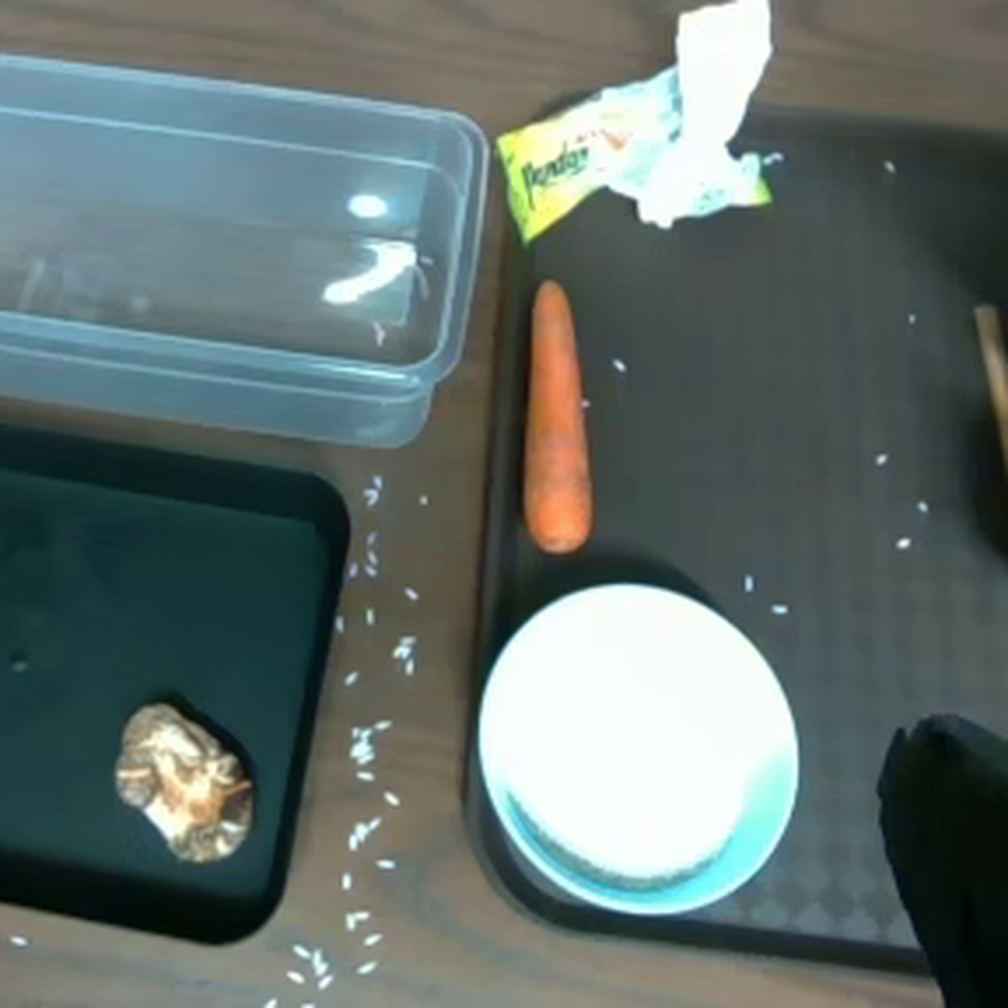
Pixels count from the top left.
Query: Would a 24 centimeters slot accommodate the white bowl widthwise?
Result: Yes
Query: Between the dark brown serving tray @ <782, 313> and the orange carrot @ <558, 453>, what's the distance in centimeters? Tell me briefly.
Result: Straight line: 15.0 centimeters.
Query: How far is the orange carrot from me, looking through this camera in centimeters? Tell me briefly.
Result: The depth is 49.9 centimeters.
